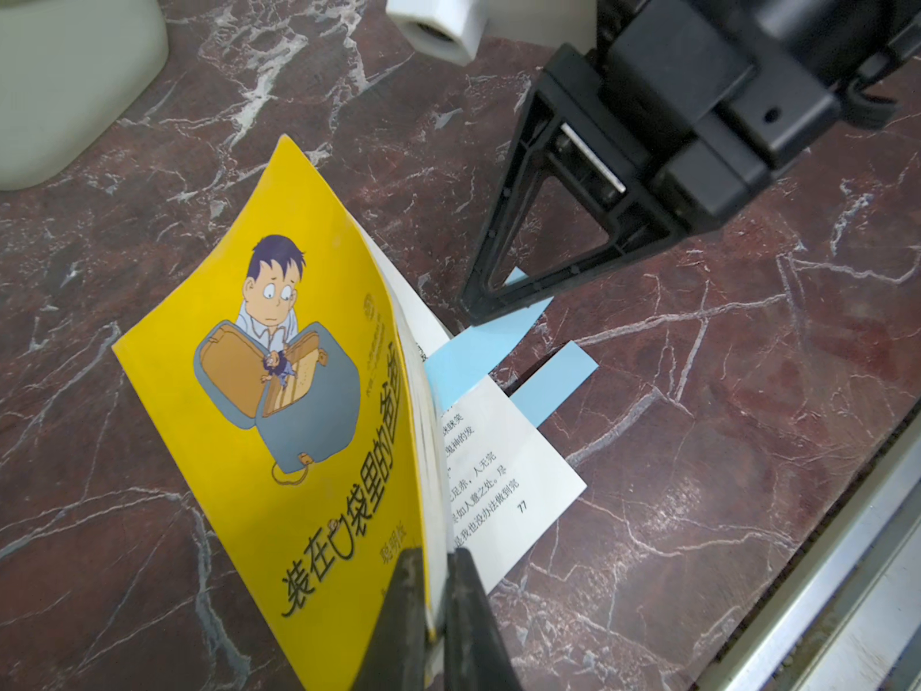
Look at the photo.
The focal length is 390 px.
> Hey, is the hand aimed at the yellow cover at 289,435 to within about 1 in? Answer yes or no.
no
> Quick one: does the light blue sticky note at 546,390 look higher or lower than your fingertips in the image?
In the image, the light blue sticky note at 546,390 appears higher than the fingertips.
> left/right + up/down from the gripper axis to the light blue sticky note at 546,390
The gripper should go 6.1 cm to the right and 2.6 cm down.
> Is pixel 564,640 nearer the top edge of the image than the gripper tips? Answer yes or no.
No.
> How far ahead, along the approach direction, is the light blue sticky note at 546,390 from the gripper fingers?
Looks like 11.3 cm.
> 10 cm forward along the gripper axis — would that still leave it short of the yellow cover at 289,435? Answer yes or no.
no
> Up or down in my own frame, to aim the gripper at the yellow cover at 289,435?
In the tool frame, pointing straight at the yellow cover at 289,435 requires the gripper to move down.
